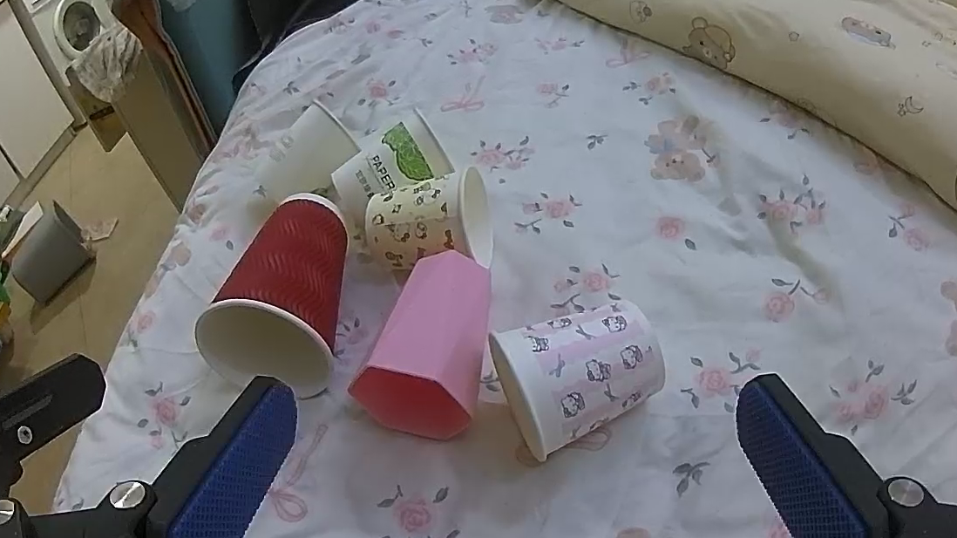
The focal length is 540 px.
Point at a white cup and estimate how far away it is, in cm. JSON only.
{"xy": [569, 373], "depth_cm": 23.6}
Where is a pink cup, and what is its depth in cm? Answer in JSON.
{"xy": [418, 381], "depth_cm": 24.9}
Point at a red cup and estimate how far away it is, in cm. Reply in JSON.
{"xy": [274, 315], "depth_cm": 26.6}
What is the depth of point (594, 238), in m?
0.38
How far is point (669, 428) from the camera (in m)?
0.27
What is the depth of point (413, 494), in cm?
26.1
